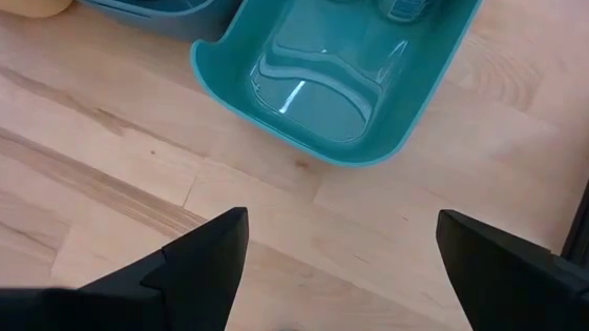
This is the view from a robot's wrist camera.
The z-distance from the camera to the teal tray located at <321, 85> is 11.2 inches.
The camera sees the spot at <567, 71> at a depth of 10.8 inches.
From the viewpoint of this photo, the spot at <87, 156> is 11.6 inches away.
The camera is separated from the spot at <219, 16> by 9.7 inches.
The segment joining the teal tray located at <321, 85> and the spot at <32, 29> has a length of 10.1 inches.
